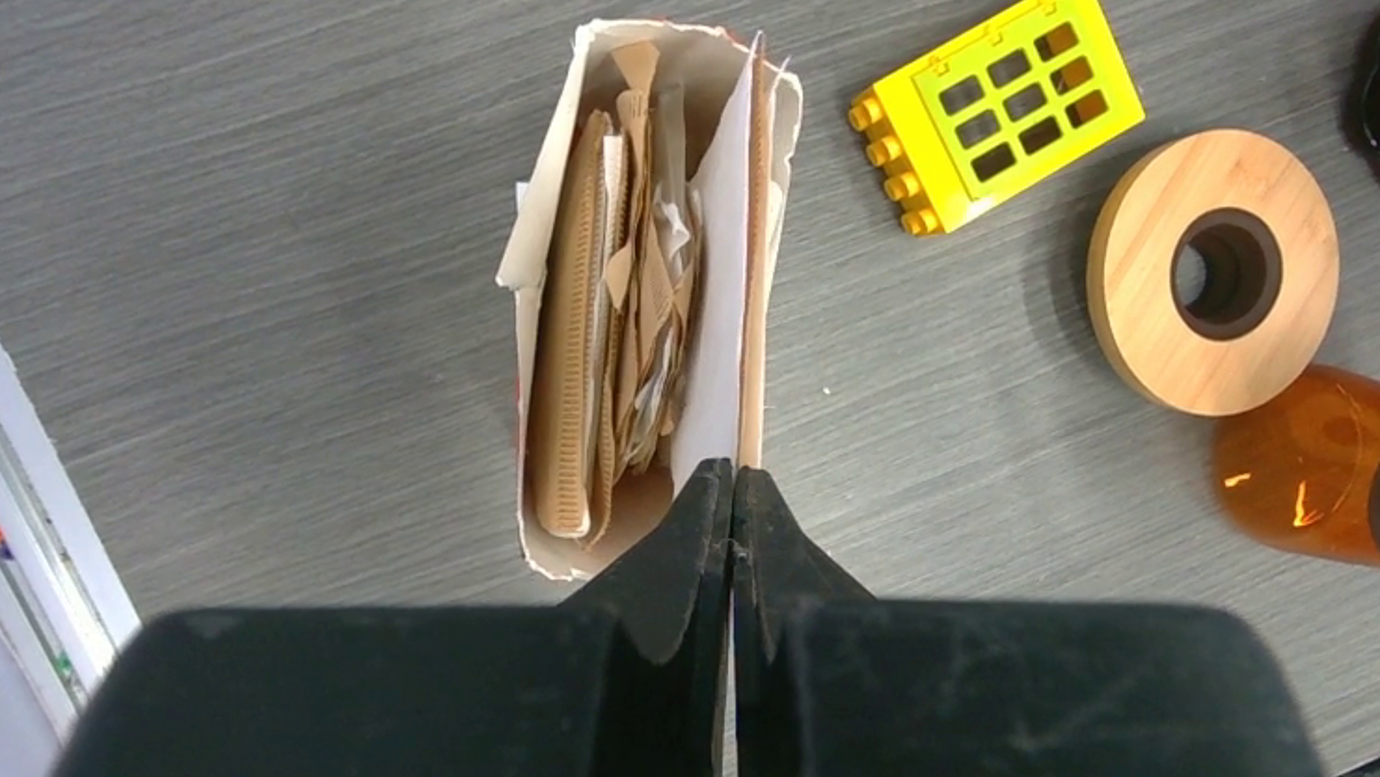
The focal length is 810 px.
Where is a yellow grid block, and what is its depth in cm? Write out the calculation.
Position in the image: (1014, 97)
Opposite edges: (885, 172), (1114, 43)
Size in pixels = √((1114 − 885)² + (172 − 43)²) = 263 px
Actual size ≈ 10.1 cm
Distance = focal length × actual size / size in pixels = 810 × 10.1 / 263 = 31.1 cm
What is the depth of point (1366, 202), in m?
0.377
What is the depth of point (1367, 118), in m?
0.359
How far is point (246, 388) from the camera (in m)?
0.314
